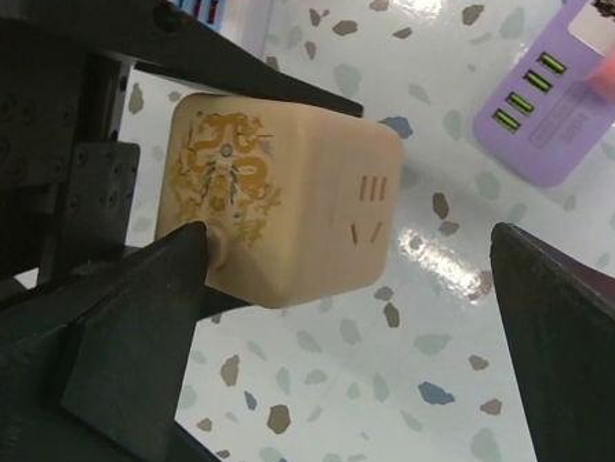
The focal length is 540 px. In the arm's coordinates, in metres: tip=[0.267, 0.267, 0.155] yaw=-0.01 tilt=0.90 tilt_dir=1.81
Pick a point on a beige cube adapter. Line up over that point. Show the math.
Beige cube adapter: at (294, 182)
Where the gripper would land: (369, 227)
Offset right in the image: about -0.012 m
Offset up in the image: about 0.015 m
Image right, in the arm's axes = (cos(yaw), sin(yaw)) = (cos(-0.01), sin(-0.01)) = (1.000, -0.010)
Image up, in the arm's axes = (-sin(yaw), cos(yaw)) = (0.010, 1.000)
Move = offset right * image right + offset up * image up = -0.012 * (1.000, -0.010) + 0.015 * (0.010, 1.000) = (-0.012, 0.015) m
Goal = tip + move = (0.267, 0.267) + (-0.012, 0.015) = (0.255, 0.282) m
Length of the move = sqrt((-0.012)^2 + 0.015^2) = 0.019 m
Lined up to begin with (within 0.02 m)? 0.019 < 0.02, so yes
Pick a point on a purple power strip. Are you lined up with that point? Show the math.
Purple power strip: at (542, 145)
Where the gripper would land: (369, 227)
Offset right in the image: about 0.054 m
Offset up in the image: about 0.029 m
Image right, in the arm's axes = (cos(yaw), sin(yaw)) = (cos(-0.01), sin(-0.01)) = (1.000, -0.010)
Image up, in the arm's axes = (-sin(yaw), cos(yaw)) = (0.010, 1.000)
Move = offset right * image right + offset up * image up = 0.054 * (1.000, -0.010) + 0.029 * (0.010, 1.000) = (0.054, 0.028) m
Goal = tip + move = (0.267, 0.267) + (0.054, 0.028) = (0.321, 0.295) m
Length of the move = sqrt(0.054^2 + 0.028^2) = 0.061 m
Lined up (within 0.02 m)? 0.061 >= 0.02, so no
